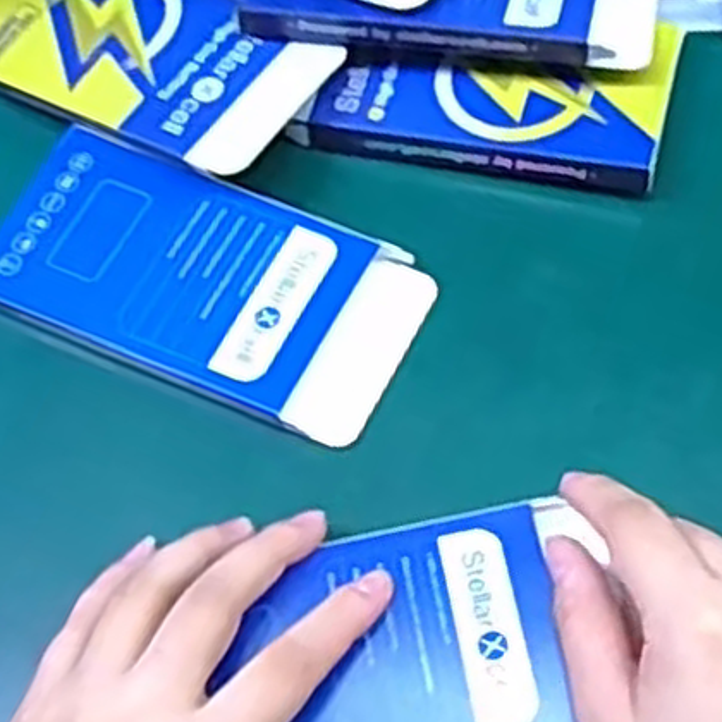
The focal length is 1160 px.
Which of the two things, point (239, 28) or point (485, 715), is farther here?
point (239, 28)

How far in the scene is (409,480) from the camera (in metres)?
0.394

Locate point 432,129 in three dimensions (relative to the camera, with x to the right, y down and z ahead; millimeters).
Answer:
(28, -88, 450)

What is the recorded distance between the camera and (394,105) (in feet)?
1.496

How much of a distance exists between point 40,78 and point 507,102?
182mm

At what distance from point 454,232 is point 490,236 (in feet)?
0.045

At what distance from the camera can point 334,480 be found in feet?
1.285

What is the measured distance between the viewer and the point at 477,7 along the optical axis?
0.443 meters

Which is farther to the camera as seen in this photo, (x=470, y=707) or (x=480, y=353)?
(x=480, y=353)

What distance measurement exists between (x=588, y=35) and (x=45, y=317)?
0.222 m

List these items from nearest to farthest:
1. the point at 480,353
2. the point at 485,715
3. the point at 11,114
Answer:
1. the point at 485,715
2. the point at 480,353
3. the point at 11,114

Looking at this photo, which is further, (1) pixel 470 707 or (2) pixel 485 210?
(2) pixel 485 210

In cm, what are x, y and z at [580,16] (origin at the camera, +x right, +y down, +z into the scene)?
(8.3, -12.9, 43.7)

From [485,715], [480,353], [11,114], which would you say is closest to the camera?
[485,715]

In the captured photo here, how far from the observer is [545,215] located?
441 mm

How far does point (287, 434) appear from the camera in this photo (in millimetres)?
400

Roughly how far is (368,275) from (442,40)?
96 mm

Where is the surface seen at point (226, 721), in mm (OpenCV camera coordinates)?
(-38, 102, 328)

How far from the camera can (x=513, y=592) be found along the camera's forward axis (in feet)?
1.176

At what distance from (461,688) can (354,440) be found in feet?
0.315

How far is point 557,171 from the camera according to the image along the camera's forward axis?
435 millimetres

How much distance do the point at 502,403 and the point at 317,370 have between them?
0.066 meters

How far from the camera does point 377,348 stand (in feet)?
1.361
